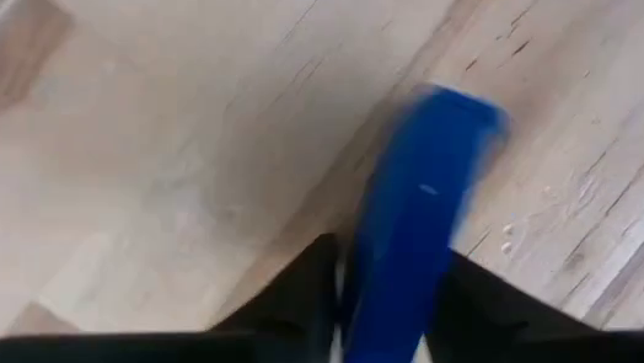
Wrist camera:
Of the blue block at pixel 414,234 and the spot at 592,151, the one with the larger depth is the spot at 592,151.
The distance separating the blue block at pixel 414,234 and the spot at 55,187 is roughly 8.4 centimeters.
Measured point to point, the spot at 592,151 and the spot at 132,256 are 13.0 centimeters apart.
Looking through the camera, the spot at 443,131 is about 7.9 centimeters away.
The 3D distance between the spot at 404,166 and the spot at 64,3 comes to 8.5 centimeters.
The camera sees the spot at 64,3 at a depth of 9.2 centimeters.
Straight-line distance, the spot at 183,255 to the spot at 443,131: 6.9 centimeters.
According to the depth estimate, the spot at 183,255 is 10.2 centimeters from the camera.
